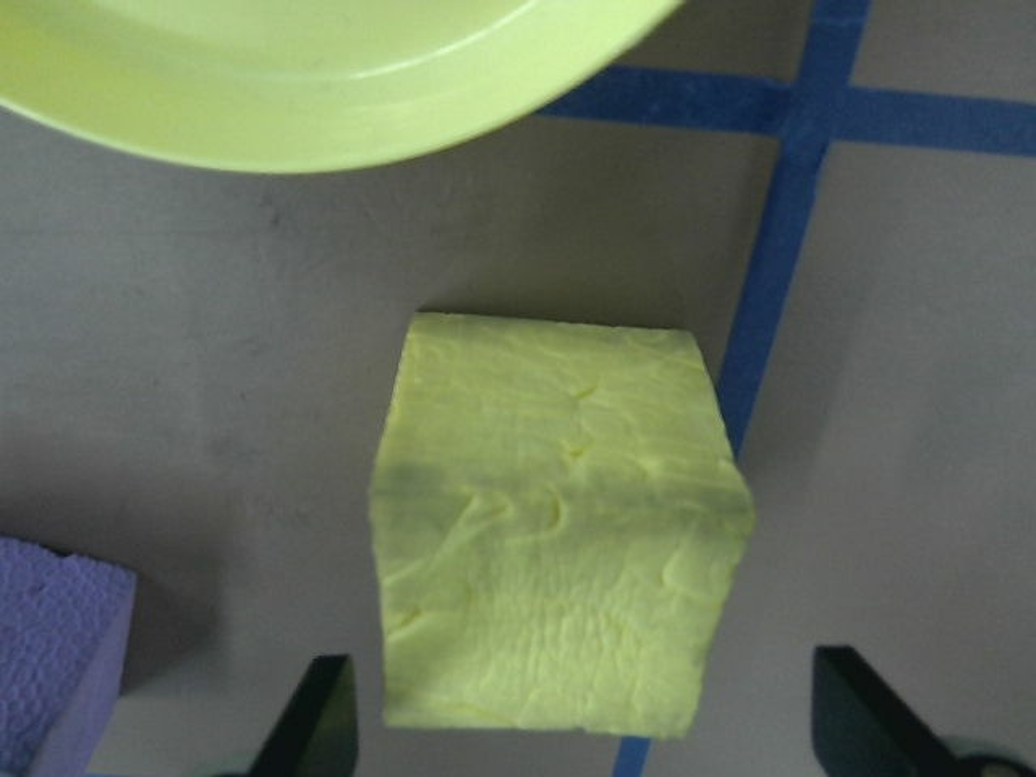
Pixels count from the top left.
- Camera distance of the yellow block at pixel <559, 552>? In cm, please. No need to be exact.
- About 12 cm
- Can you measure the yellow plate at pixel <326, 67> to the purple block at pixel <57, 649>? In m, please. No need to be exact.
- About 0.15 m
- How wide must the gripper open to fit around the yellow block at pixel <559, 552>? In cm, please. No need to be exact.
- About 6 cm
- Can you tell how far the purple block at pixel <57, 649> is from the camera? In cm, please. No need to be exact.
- About 18 cm
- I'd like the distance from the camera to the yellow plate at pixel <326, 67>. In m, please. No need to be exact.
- About 0.13 m
